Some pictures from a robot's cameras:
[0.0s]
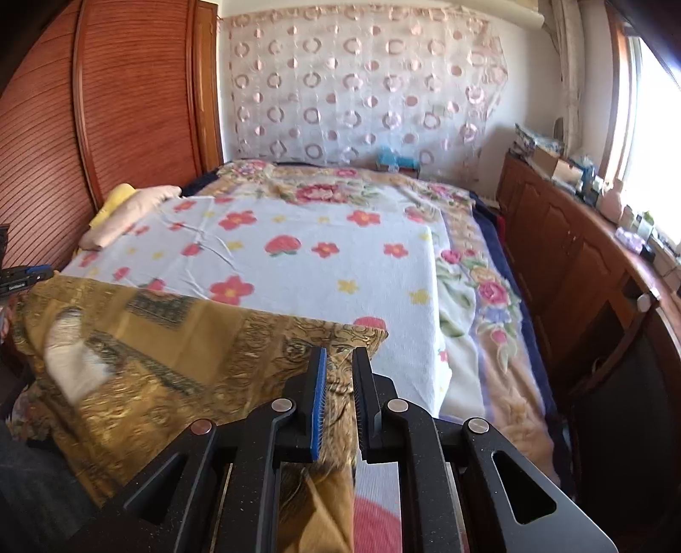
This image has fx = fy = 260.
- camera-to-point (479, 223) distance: 1027 mm
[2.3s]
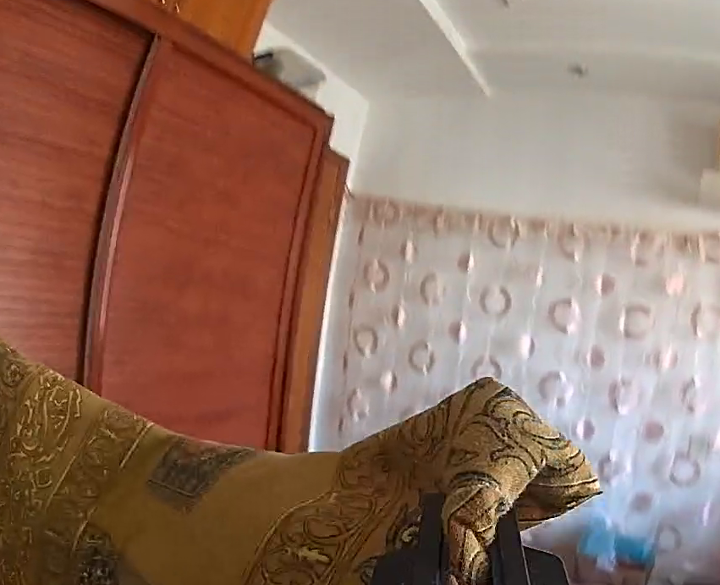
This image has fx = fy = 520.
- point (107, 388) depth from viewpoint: 1161 mm
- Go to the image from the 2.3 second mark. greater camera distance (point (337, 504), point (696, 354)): point (696, 354)
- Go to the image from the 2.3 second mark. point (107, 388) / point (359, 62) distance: 2069 mm
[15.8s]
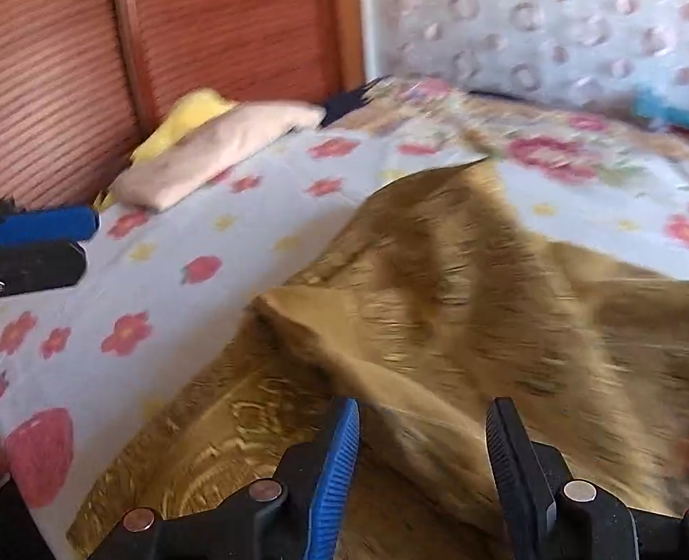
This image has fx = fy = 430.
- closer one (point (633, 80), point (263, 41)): point (263, 41)
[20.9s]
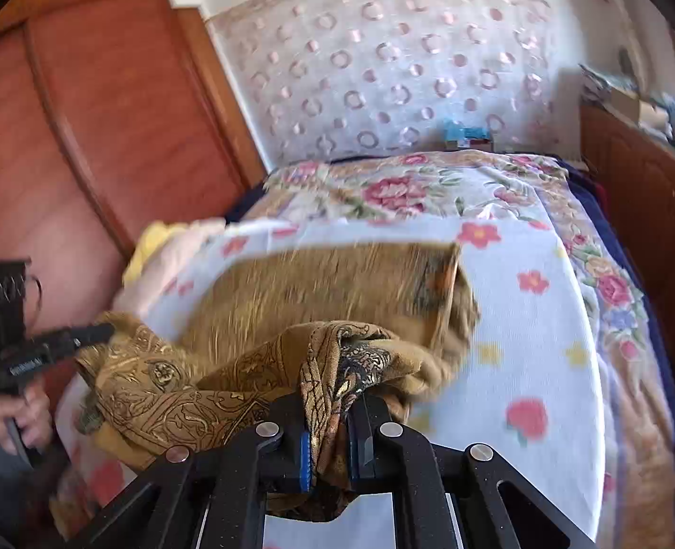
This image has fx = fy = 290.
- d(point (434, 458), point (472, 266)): 253 mm
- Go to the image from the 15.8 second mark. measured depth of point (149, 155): 714 mm
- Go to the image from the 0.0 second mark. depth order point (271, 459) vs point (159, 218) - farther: point (159, 218)
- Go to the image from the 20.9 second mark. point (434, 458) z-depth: 63 mm
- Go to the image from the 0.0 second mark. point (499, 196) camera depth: 1733 mm
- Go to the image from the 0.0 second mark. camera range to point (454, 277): 711 mm
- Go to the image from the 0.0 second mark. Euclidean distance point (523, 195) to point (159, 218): 1868 mm
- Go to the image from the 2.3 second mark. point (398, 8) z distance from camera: 2050 mm
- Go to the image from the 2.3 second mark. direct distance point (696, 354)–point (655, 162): 902 mm
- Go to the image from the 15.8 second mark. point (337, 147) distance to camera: 542 mm
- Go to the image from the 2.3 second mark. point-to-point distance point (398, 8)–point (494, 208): 1055 mm
